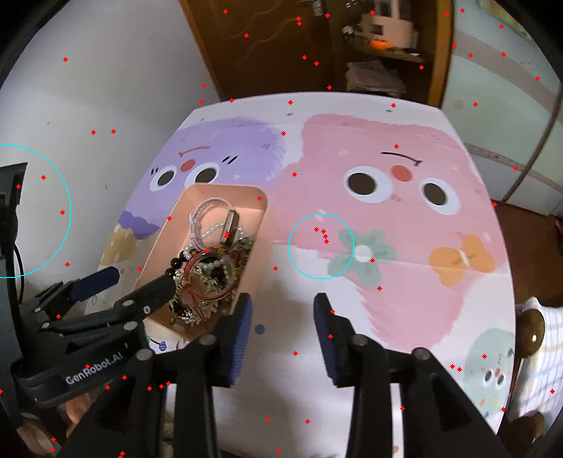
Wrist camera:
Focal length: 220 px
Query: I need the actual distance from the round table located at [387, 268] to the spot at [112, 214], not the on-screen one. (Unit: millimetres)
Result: 972 millimeters
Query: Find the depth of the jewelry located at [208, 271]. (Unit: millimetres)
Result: Roughly 232 millimeters.
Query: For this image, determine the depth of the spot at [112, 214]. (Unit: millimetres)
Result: Roughly 696 millimeters from the viewpoint.
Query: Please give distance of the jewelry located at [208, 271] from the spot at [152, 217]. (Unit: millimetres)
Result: Looks like 180 millimeters.
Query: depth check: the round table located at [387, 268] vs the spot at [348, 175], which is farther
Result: I'd go with the spot at [348, 175].
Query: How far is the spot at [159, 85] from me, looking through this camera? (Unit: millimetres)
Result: Roughly 768 millimeters.
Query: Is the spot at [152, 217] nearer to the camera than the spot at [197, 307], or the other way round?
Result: The nearer one is the spot at [197, 307].
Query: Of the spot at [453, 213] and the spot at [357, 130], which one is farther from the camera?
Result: My answer is the spot at [357, 130].
